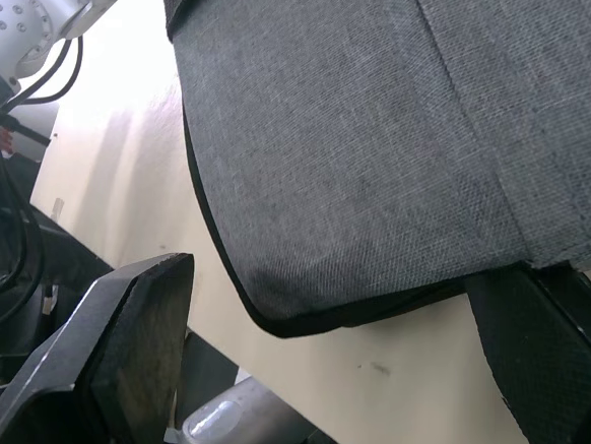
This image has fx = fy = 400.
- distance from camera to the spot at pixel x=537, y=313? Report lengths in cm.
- The camera is 6.9 cm from the spot at pixel x=537, y=313.
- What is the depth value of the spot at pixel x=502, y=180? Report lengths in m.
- Around 0.070 m.
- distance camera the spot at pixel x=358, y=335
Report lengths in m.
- It's about 0.141 m away.
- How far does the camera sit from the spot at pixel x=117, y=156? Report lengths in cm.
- Looks like 35.5 cm.
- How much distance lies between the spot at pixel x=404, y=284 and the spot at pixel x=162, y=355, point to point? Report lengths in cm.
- About 4.9 cm.
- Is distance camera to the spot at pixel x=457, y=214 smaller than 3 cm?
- No
